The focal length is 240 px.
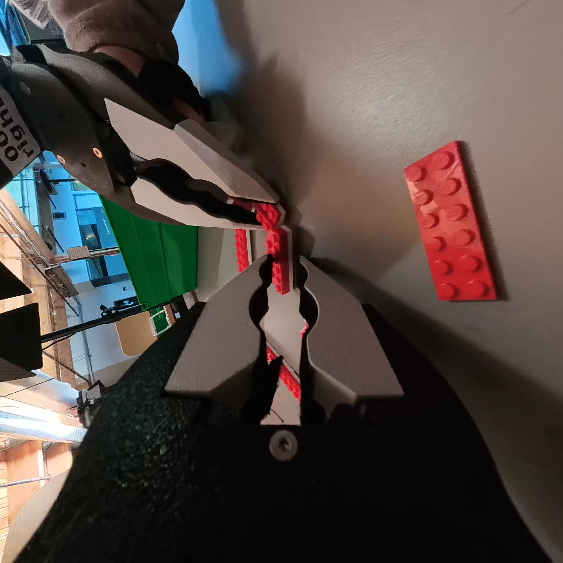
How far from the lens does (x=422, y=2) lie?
69 mm

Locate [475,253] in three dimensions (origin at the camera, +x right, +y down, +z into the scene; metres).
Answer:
(0.059, -0.009, 0.072)

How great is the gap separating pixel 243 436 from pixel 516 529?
0.172 feet

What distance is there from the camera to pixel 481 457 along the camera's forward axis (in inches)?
2.02

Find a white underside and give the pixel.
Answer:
(291,262)

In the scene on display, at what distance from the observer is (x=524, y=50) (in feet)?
0.183

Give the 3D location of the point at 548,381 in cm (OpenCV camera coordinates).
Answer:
(7.6, 2.9, 6.8)

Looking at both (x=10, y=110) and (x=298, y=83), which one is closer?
(x=298, y=83)

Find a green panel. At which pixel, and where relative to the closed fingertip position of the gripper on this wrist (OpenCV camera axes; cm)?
(152, 243), offset (-17.4, -3.6, 16.7)

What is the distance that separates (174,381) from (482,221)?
0.331 feet

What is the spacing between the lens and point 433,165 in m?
0.074

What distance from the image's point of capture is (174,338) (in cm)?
7.9

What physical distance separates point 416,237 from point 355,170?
0.039m

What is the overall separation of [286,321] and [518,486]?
0.140 m

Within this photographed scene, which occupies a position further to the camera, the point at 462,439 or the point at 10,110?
the point at 10,110

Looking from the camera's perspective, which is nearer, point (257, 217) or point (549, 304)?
point (549, 304)

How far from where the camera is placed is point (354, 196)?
106 millimetres

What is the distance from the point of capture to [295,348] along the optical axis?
0.192m

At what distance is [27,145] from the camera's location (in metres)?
0.149
